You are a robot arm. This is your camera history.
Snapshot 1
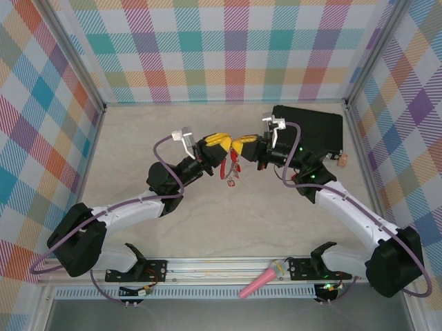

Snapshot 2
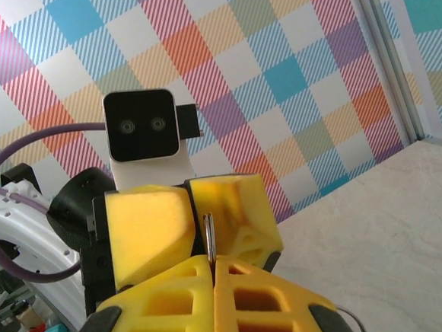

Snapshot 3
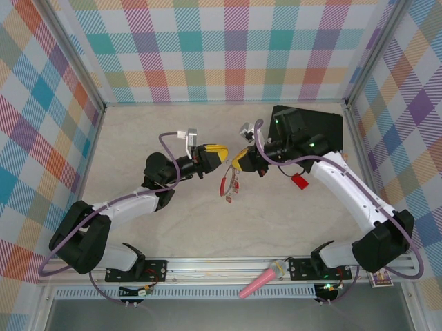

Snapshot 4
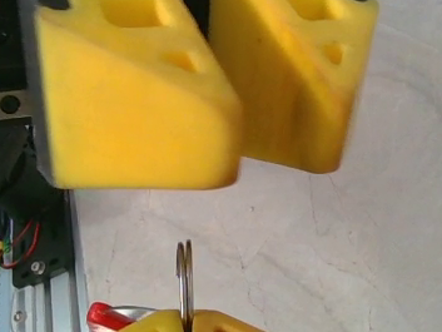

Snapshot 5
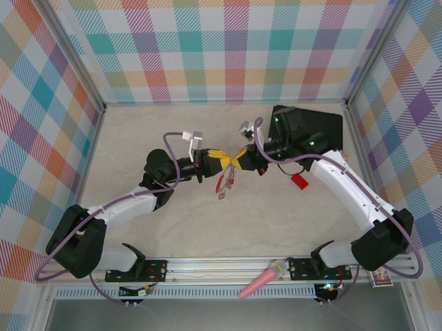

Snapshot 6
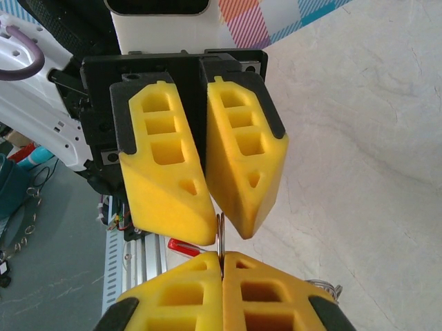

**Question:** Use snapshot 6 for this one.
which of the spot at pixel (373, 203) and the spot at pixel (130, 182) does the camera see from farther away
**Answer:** the spot at pixel (373, 203)

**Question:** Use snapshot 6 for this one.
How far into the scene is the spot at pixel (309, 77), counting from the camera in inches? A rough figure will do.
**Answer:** approximately 21 inches

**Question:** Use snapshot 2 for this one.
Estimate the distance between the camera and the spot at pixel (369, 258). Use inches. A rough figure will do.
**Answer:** approximately 21 inches

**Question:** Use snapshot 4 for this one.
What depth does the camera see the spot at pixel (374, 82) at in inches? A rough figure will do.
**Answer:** approximately 18 inches

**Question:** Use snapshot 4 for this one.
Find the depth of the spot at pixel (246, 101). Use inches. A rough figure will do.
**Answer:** approximately 5 inches

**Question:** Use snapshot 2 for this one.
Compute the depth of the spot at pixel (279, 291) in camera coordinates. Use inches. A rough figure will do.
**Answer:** approximately 3 inches

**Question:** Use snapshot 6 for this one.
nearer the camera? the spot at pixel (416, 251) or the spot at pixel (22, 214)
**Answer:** the spot at pixel (416, 251)

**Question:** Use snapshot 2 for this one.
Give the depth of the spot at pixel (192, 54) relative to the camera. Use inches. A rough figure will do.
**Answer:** approximately 27 inches

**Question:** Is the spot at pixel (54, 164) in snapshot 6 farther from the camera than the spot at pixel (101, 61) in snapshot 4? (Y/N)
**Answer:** Y

